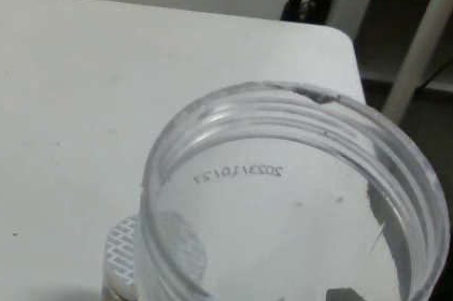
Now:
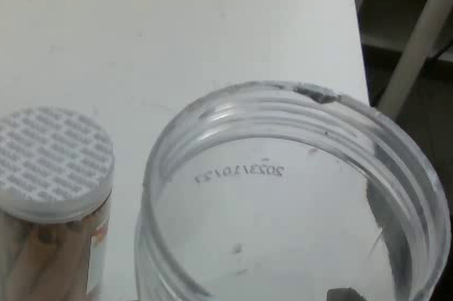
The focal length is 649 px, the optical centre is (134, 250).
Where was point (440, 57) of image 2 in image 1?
[428, 85]
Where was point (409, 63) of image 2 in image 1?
[401, 95]
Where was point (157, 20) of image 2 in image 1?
[194, 100]
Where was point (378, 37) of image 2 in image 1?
[371, 70]
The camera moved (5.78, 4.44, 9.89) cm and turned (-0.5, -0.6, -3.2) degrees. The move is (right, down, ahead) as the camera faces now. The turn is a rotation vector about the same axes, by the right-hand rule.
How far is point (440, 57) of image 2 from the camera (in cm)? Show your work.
In image 1: (428, 85)
Lens distortion: small
With the camera's turn undone = (428, 85) rotated by (0.5, 0.6, 3.2) degrees = (446, 95)
Disparity in y = 95 − 57 = 38 px
Pixels from centre = 95 − 250 = -155 px
Depth = (focal length × move down − pixels from centre × move ahead) / disparity = (649 × 4.44 − (-155) × 9.89) / 38 = (2881.56 − (-1532.95)) / 38 = 4414.51 / 38 = 116.2 cm
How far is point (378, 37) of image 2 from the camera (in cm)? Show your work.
In image 1: (371, 70)
Lens distortion: small
With the camera's turn undone = (371, 70) rotated by (0.5, 0.6, 3.2) degrees = (389, 77)
Disparity in y = 77 − 37 = 40 px
Pixels from centre = 77 − 250 = -173 px
Depth = (focal length × move down − pixels from centre × move ahead) / disparity = (649 × 4.44 − (-173) × 9.89) / 40 = (2881.56 − (-1710.97)) / 40 = 4592.53 / 40 = 114.8 cm
